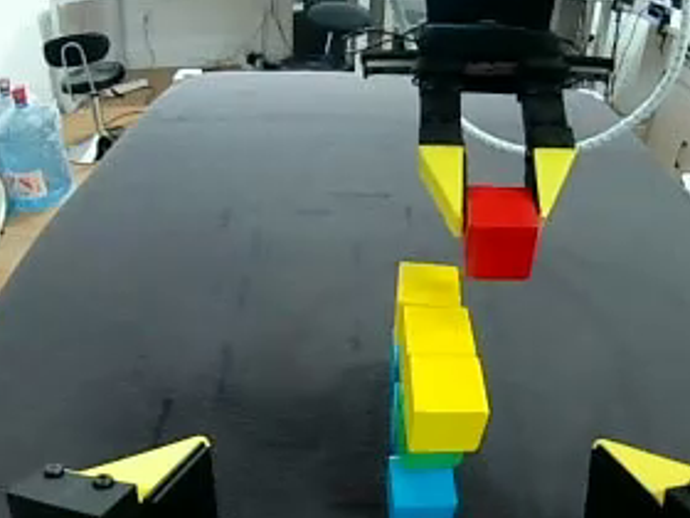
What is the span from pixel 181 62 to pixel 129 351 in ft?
10.980

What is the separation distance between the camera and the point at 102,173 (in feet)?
1.727

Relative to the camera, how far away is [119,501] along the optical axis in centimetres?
7.0

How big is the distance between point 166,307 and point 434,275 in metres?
0.210

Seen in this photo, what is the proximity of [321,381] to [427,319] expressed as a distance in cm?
11.0

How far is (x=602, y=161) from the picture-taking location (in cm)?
56.8

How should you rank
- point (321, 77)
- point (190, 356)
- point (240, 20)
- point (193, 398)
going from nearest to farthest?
point (193, 398) → point (190, 356) → point (321, 77) → point (240, 20)

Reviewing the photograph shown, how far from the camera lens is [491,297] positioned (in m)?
0.380

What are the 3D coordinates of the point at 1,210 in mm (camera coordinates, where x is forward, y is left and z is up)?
(1097, 870, 118)

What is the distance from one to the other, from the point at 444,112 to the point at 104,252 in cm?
31.8

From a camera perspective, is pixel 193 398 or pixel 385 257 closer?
pixel 193 398

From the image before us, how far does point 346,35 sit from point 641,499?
2343 millimetres

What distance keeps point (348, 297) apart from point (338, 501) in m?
0.162

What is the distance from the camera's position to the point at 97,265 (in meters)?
0.404

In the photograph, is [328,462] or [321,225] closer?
[328,462]

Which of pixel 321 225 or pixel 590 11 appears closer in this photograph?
pixel 321 225

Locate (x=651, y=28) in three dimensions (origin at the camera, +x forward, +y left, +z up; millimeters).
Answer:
(1889, -1367, 1061)

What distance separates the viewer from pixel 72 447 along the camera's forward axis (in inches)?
10.59

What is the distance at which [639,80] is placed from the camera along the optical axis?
205.0cm

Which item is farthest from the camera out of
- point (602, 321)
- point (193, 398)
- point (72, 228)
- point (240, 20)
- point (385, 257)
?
point (240, 20)

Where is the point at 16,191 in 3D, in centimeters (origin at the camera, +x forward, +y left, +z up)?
(177.8, 133.4, 26.7)

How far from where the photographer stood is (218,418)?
293 mm

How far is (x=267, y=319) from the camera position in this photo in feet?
1.182
